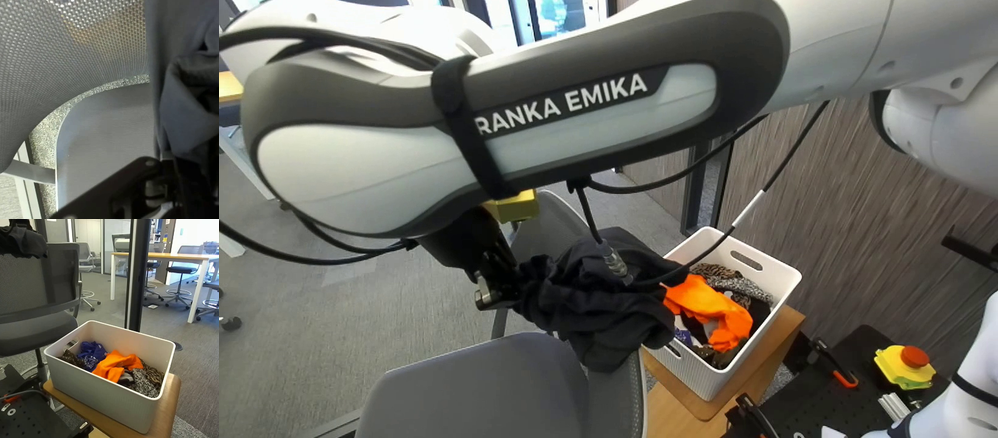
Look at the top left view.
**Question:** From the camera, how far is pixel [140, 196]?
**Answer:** ~116 mm

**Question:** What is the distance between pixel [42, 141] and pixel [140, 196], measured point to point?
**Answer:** ~1377 mm

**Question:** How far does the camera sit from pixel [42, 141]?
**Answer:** ~1434 mm

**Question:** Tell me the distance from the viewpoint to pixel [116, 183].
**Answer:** ~104 mm

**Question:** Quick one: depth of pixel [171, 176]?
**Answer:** ~117 mm

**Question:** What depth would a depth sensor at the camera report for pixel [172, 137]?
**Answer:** ~128 mm

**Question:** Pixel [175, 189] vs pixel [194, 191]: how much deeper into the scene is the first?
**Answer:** ~28 mm

